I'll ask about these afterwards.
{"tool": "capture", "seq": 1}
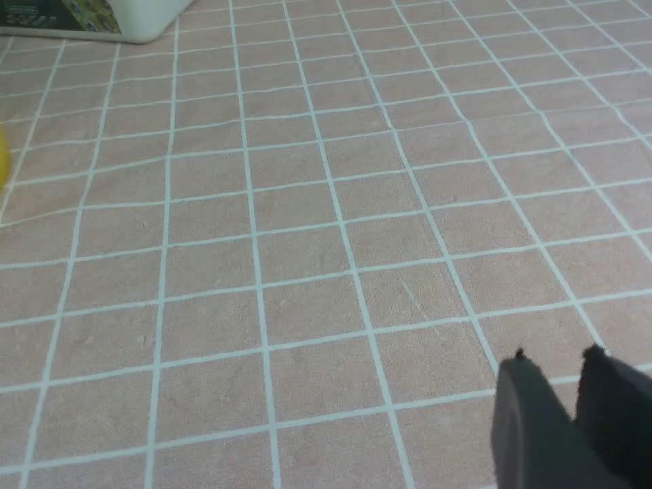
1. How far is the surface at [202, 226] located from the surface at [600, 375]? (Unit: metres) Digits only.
0.269
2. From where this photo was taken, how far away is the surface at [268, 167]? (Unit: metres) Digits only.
0.381
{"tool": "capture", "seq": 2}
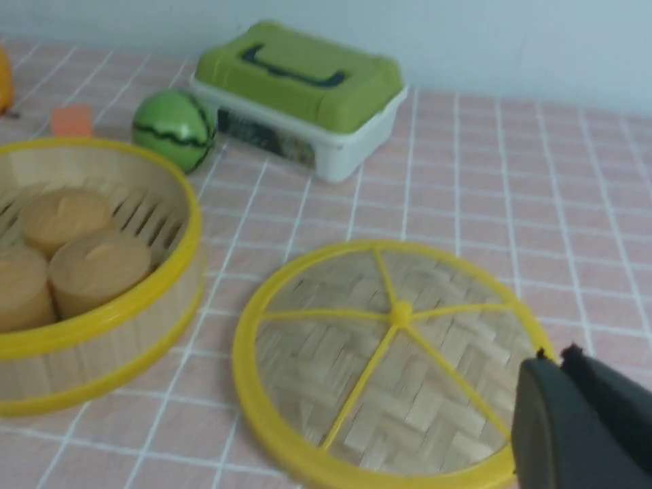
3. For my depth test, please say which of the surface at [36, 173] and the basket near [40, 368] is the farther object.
surface at [36, 173]
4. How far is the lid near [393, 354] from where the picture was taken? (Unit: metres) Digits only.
0.398
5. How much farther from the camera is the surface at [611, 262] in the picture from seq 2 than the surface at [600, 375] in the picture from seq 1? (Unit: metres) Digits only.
0.433
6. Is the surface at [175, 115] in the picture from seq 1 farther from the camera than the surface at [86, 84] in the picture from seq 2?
No
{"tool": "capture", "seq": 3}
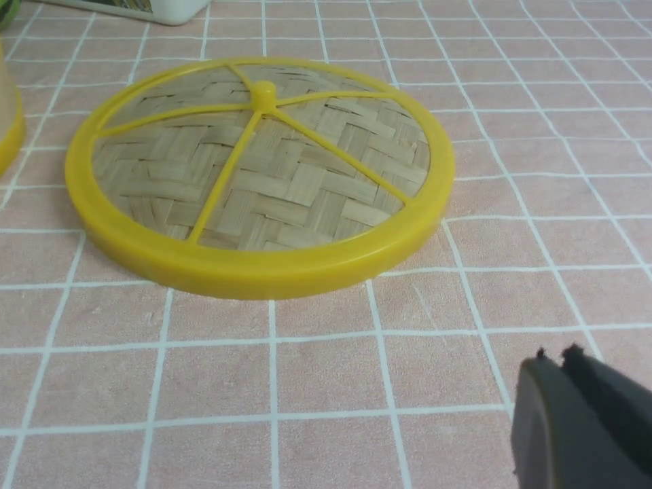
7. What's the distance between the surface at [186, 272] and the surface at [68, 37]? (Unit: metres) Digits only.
0.314
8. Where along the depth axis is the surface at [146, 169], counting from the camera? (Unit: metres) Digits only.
0.328
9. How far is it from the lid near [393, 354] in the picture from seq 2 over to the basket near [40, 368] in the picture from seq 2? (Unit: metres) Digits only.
0.216
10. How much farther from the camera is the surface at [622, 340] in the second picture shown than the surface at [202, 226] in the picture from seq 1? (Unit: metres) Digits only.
0.122
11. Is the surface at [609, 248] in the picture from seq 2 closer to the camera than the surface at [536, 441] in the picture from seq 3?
No
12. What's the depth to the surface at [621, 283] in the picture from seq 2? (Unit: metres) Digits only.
0.513
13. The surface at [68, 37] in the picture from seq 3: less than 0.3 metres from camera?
No
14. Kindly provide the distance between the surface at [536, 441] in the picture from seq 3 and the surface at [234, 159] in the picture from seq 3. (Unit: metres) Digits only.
0.261
